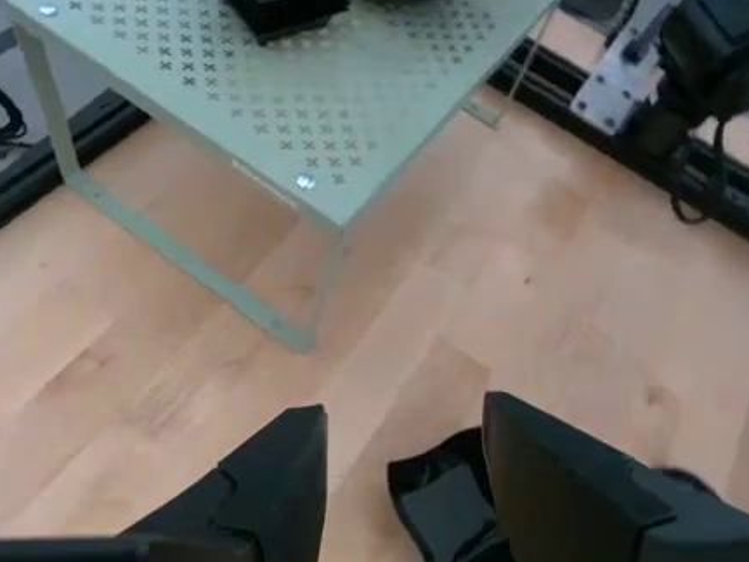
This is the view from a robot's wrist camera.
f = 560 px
left or right of the jaws: the wavy-edged plate seen at <456, 516>
Answer: Right, as far as I can tell.
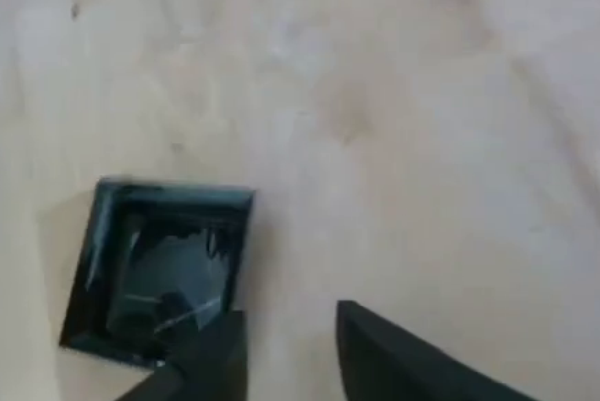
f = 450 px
left or right of the jaws: the square black mini plate seen at <157, 272>
Answer: Left, as far as I can tell.
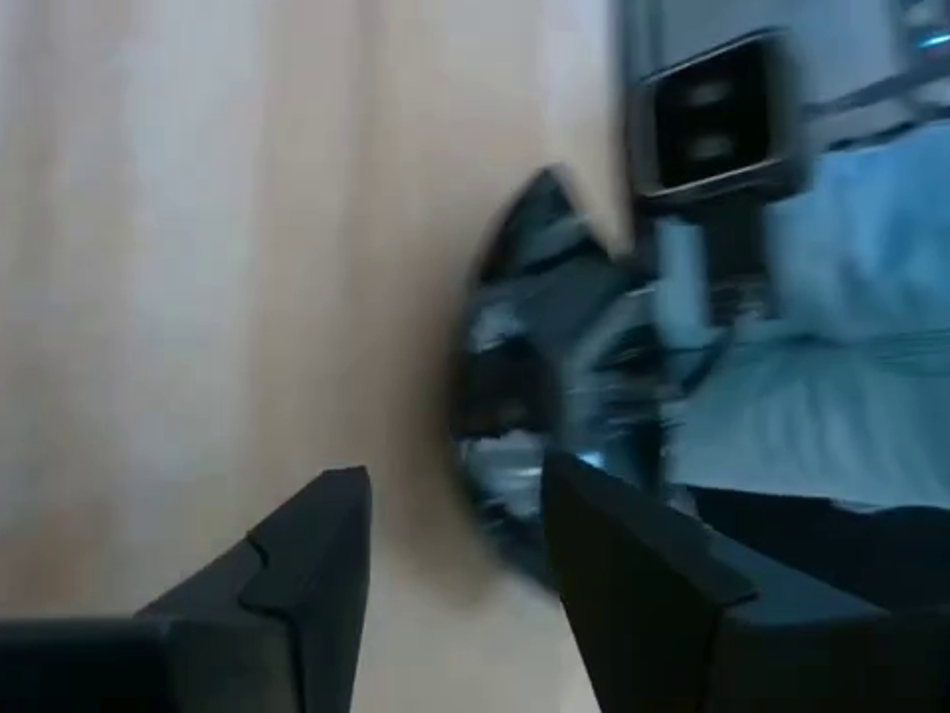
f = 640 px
left or right of the jaws: the black plate seen at <533, 377>
Answer: Right, as far as I can tell.
